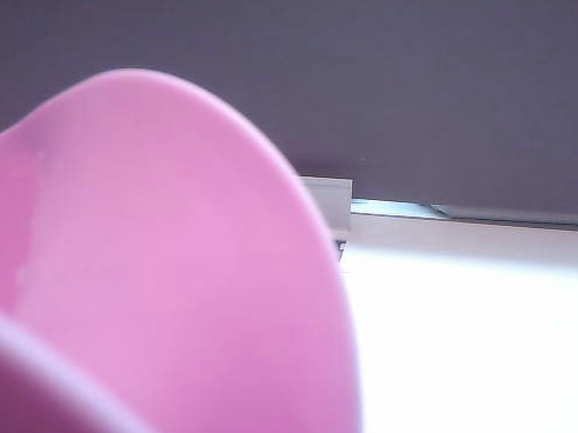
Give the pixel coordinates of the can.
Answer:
(150,306)

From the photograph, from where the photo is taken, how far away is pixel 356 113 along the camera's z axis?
1.861ft

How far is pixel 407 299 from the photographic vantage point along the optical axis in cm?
43.8

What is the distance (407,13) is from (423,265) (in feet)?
0.786

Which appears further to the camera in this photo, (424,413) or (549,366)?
(549,366)

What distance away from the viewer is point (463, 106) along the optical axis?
544 millimetres

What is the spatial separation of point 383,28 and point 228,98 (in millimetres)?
176

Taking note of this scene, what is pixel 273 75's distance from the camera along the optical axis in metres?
0.566

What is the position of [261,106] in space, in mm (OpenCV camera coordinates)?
(-29, -119, 582)

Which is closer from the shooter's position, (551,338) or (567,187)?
(551,338)

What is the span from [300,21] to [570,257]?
34.9 centimetres

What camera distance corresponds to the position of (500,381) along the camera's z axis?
0.340m

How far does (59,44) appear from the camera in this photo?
0.592 m

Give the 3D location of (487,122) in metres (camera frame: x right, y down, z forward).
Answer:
(0.202, -0.095, 0.547)

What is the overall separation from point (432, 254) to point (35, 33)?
0.481 m

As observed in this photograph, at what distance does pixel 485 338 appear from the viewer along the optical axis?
386 millimetres

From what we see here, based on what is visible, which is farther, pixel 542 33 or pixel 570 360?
pixel 542 33

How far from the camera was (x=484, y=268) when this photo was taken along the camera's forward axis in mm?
492
